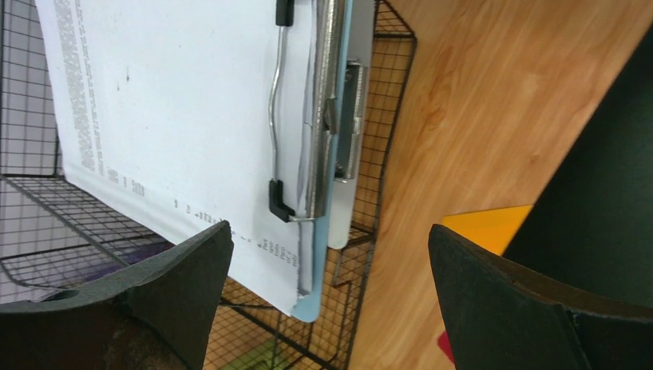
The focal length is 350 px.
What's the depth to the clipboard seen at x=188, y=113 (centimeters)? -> ~19.6 centimeters
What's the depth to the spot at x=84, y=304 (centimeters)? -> ~6.3 centimeters
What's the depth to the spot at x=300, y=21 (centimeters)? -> ~13.5 centimeters
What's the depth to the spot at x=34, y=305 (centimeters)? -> ~5.7 centimeters
